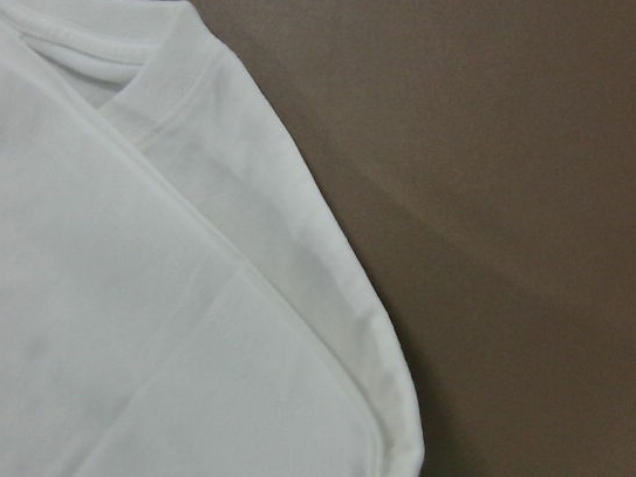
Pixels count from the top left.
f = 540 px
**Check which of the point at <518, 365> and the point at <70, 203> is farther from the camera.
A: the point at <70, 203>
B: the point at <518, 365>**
A

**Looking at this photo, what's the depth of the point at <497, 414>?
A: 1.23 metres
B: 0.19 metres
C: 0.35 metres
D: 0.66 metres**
B

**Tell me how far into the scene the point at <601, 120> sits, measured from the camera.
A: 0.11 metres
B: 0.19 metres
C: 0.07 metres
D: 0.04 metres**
B

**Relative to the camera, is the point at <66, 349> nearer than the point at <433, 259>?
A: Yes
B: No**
B

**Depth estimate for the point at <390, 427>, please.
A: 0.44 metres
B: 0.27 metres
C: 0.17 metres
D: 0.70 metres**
C

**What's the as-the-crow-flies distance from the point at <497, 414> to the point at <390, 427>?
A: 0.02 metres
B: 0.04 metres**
B

